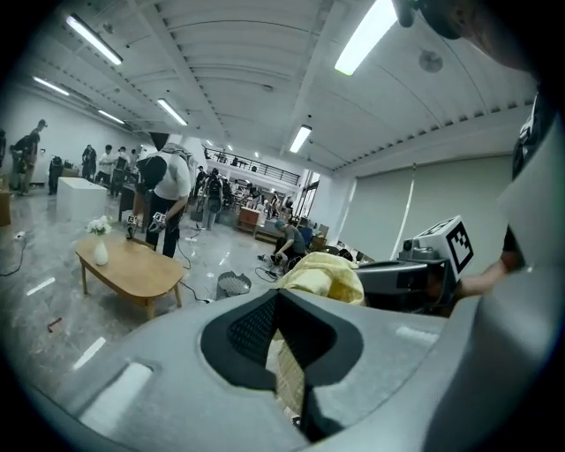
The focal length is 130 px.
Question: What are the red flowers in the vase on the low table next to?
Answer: The flowers in the vase are white, not red, and they stand on the low table with nothing else clearly beside them.

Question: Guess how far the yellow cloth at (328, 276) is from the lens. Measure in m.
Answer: Maybe 0.13 metres.

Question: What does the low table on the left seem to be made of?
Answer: It seems to be made of light-coloured wood.

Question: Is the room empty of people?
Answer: No, several people are there.

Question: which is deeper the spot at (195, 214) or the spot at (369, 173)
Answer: The farther one is the spot at (195, 214).

